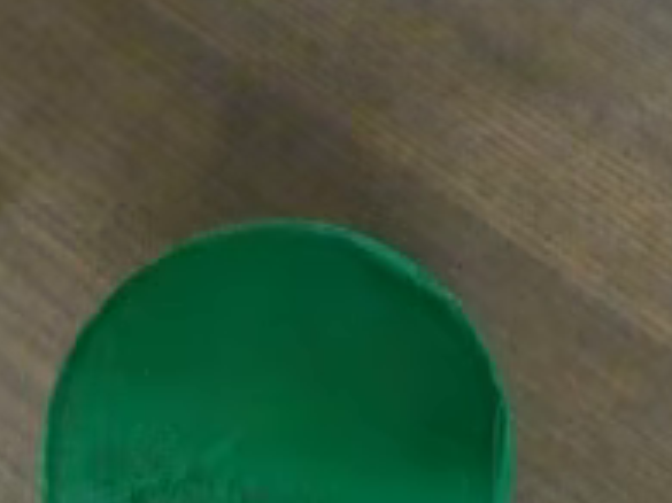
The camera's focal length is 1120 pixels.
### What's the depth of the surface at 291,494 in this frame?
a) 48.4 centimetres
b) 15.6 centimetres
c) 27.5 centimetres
b

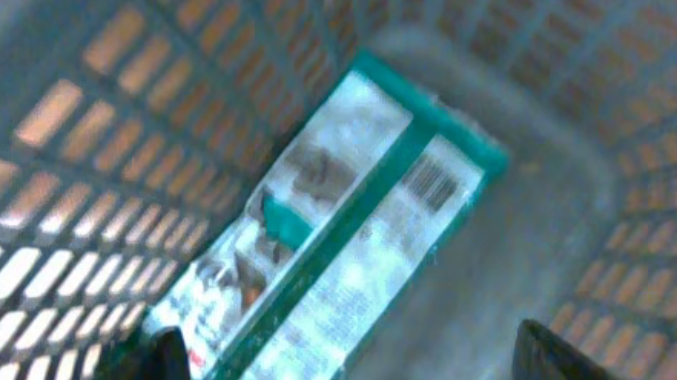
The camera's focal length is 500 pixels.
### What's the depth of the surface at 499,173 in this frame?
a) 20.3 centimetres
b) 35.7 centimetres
b

